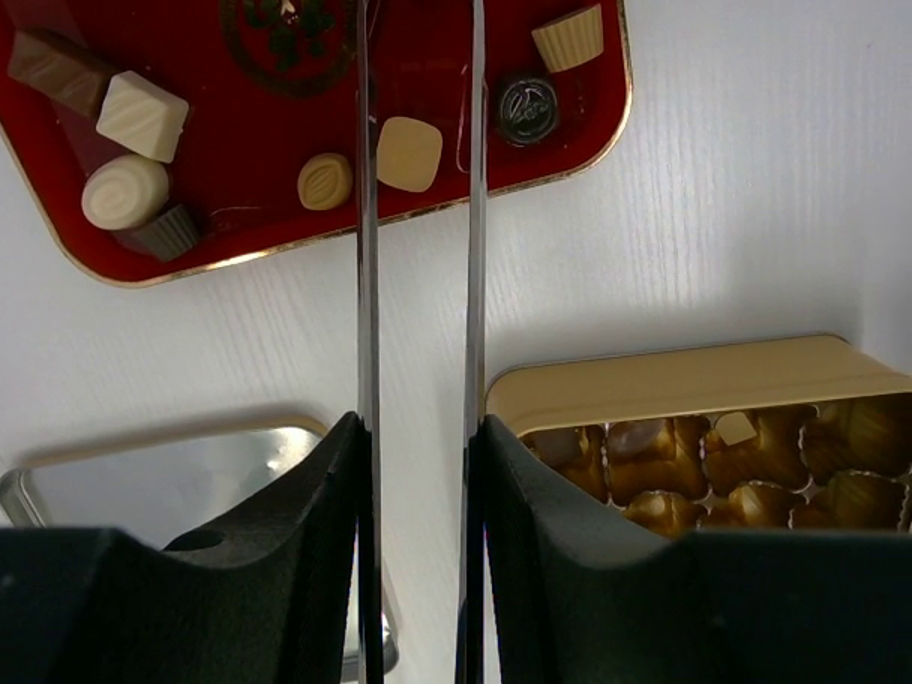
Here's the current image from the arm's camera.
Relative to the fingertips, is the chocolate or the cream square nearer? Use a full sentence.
The fingertips lie closer to one of the chocolate and the cream square: the cream square.
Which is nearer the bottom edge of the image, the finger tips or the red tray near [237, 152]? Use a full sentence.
The finger tips are closer to the bottom edge than the red tray near [237, 152].
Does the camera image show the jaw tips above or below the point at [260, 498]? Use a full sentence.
In the camera image, the jaw tips are above the point at [260, 498].
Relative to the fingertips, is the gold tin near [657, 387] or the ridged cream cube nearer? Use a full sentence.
The fingertips lie closer to one of the gold tin and the ridged cream cube: the gold tin.
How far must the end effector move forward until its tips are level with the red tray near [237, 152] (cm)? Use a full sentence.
To be level with the red tray, the gripper must still advance 14.3 cm.
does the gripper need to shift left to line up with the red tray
Yes.
